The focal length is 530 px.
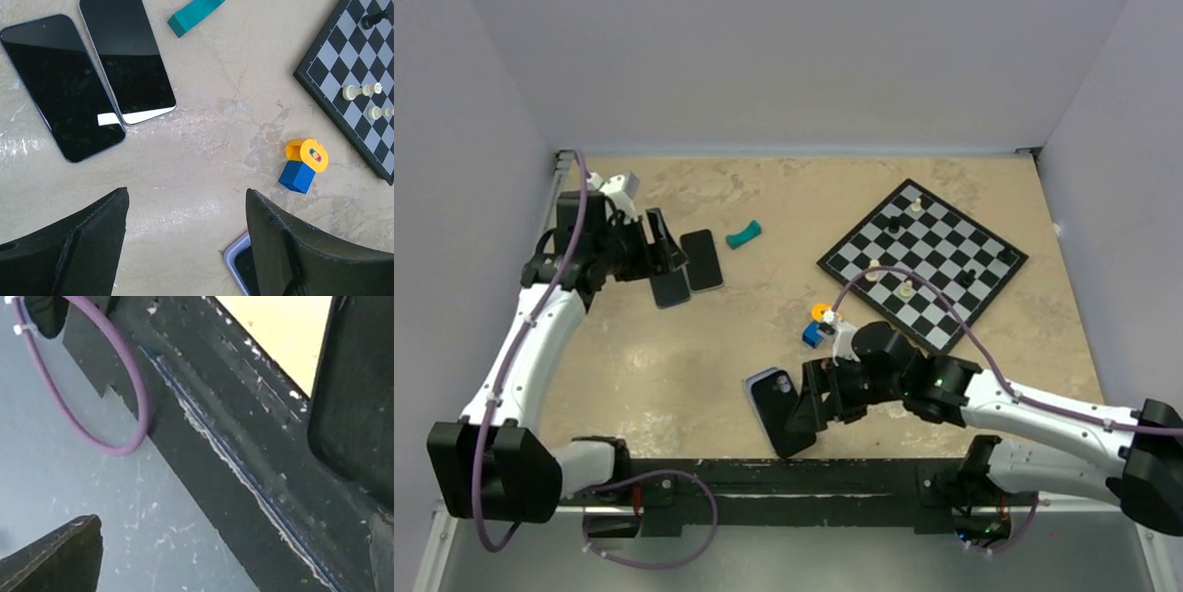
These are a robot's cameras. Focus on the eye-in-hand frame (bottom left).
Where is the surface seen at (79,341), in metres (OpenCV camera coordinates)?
(-0.088, -0.077, 0.409)

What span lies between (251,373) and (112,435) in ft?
0.504

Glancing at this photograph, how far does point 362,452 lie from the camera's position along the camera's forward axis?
225 mm

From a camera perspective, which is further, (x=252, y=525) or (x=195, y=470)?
(x=195, y=470)

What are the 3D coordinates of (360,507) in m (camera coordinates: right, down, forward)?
(0.078, 0.030, 0.246)

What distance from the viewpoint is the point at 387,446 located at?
21.6cm

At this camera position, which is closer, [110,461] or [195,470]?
[195,470]

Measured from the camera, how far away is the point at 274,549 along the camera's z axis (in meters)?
0.292

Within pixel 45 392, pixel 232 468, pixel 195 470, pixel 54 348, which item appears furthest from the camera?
pixel 45 392

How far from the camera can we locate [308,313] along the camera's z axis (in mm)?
249

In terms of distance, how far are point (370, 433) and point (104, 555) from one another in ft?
0.979

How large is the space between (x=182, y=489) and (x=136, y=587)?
4.82 inches

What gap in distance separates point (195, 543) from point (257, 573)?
0.057m

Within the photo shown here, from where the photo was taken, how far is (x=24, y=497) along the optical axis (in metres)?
0.574

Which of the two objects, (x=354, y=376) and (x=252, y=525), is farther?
(x=252, y=525)

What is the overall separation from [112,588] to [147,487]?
0.129 meters

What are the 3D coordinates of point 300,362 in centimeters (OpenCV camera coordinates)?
(5.1, -4.0, 26.0)

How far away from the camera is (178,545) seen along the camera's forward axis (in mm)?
366

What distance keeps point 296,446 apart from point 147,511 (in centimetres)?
15.6

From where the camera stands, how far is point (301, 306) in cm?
25.2

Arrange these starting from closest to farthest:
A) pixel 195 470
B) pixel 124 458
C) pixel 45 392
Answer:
pixel 195 470 → pixel 124 458 → pixel 45 392

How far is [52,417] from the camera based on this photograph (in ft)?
1.567

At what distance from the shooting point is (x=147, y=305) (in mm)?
340
